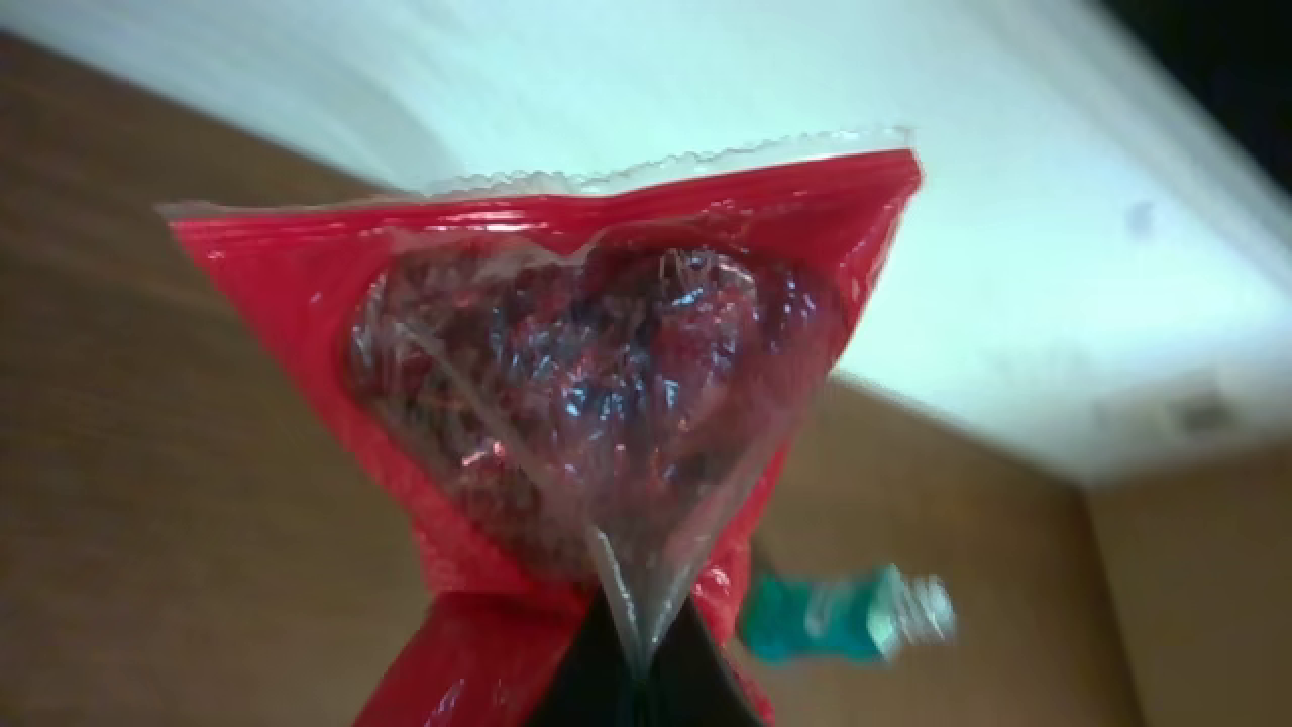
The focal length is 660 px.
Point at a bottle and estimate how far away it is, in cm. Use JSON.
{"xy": [854, 616], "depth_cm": 48.7}
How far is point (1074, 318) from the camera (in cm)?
65.8
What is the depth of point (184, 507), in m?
0.387
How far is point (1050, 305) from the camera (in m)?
0.643
